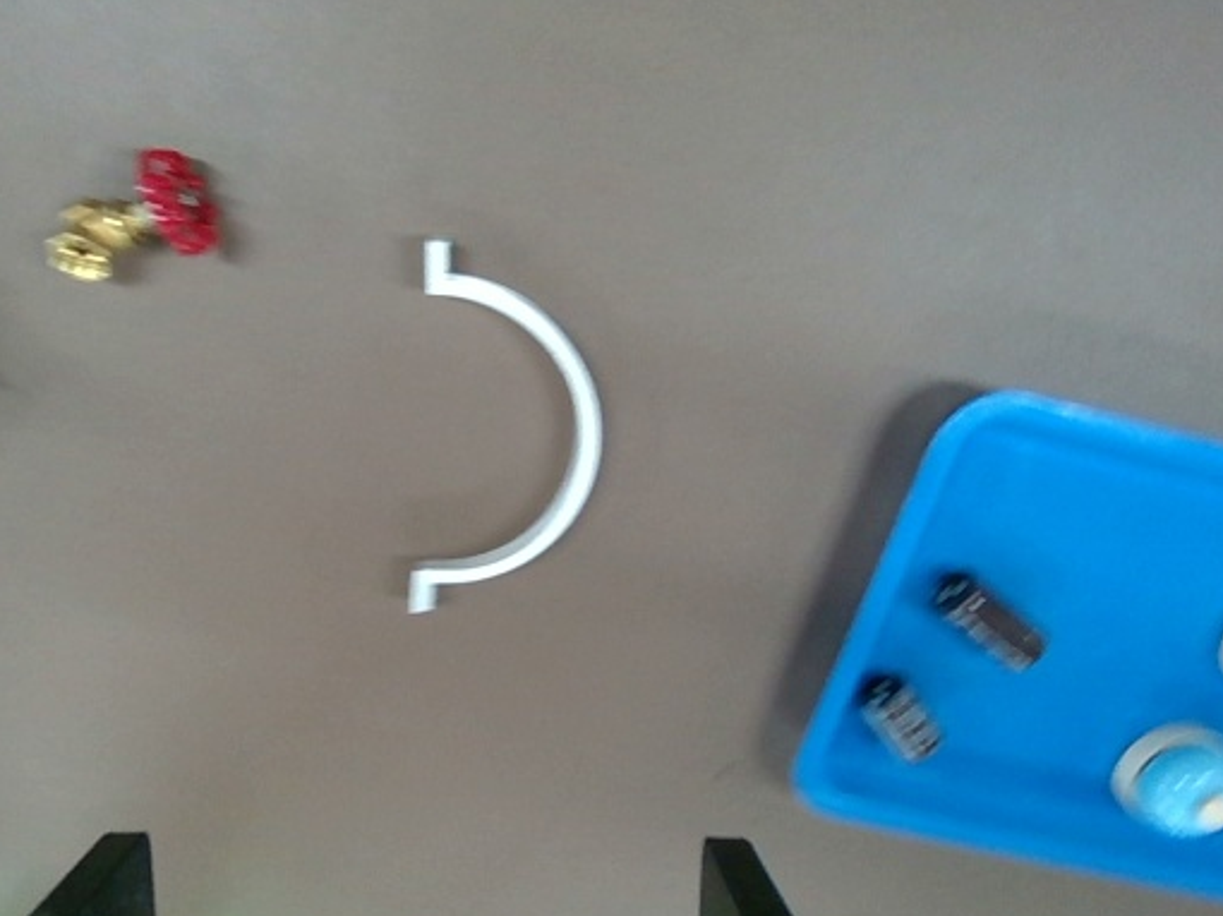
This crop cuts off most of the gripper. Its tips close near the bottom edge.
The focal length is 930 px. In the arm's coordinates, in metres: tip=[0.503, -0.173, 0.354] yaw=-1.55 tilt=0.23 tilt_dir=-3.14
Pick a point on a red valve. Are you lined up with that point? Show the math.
Red valve: pixel (176, 195)
Where the gripper would land: (466, 440)
Gap right in the picture: about -0.129 m
Gap up in the picture: about 0.128 m
Picture right, in the arm's axes = (cos(yaw), sin(yaw)) = (cos(-1.55), sin(-1.55)) = (0.021, -1.000)
Picture up, in the arm's axes = (-sin(yaw), cos(yaw)) = (1.000, 0.021)
Move = gap right * picture right + gap up * picture up = -0.129 * (0.021, -1.000) + 0.128 * (1.000, 0.021) = (0.125, 0.132) m
Goal = tip + move = (0.503, -0.173) + (0.125, 0.132) = (0.628, -0.041) m
Length of the move = sqrt(0.125^2 + 0.132^2) = 0.182 m
Lined up (within 0.02 m)? 0.182 >= 0.02, so no
